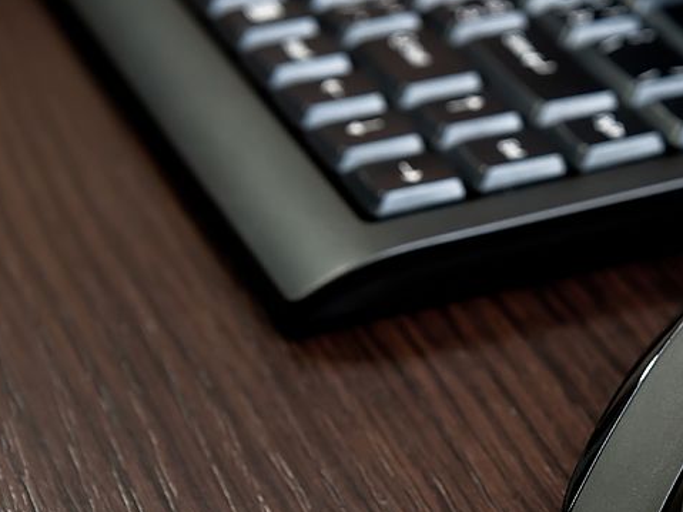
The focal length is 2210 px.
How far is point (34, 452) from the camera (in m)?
0.385
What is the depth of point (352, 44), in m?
0.464
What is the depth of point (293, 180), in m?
0.425
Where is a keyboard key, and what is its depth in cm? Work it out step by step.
Position in the image: (541, 77)
Edges: (474, 43), (613, 109)
Span in the image = sqrt((613 - 474)^2 + (109 - 43)^2) = 154 px
Physical span ≈ 3.1 cm
Distance from the camera = focal length * physical span / span in the image = 2210 * 3.1 / 154 = 44.5 cm
